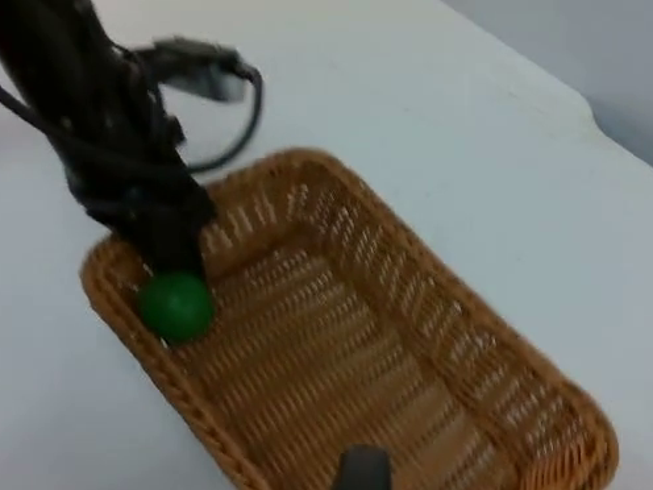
Q1. Which has the larger distance to the camera, the spot at pixel column 628, row 77 or the spot at pixel column 547, row 415?
A1. The spot at pixel column 628, row 77.

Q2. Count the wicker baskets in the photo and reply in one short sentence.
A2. There is one wicker basket.

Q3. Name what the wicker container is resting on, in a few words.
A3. a white surface

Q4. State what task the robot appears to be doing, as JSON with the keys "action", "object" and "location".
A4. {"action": "picking up or placing", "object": "green round object", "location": "brown wicker basket"}

